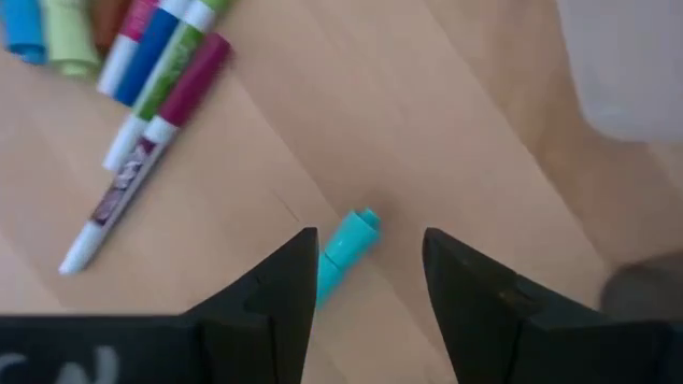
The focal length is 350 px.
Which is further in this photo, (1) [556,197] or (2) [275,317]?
(1) [556,197]

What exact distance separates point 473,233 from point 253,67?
133 mm

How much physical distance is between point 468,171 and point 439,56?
2.23 inches

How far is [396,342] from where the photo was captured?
0.169 meters

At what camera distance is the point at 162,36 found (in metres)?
0.160

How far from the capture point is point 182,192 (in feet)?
0.555

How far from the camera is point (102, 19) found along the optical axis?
0.531 ft

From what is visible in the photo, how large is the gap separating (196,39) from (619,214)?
21.7 centimetres

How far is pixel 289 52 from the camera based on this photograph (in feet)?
0.547

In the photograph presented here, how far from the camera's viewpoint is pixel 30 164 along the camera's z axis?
170 millimetres

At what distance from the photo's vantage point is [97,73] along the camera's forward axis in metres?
0.167

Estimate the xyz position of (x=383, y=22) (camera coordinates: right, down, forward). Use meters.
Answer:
(0.020, -0.081, 0.166)

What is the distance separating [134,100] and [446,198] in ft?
0.508

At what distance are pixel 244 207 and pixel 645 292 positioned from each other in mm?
197

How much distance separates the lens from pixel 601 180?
0.166 meters

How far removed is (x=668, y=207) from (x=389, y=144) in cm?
13.7

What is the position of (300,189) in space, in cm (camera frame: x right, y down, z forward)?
(-2.0, -0.1, 16.8)

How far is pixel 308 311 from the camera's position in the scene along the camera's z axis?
85 mm

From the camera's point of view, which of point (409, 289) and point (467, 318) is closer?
point (467, 318)

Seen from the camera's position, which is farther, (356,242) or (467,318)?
(356,242)

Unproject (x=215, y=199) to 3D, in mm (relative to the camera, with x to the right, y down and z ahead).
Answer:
(-61, 4, 169)
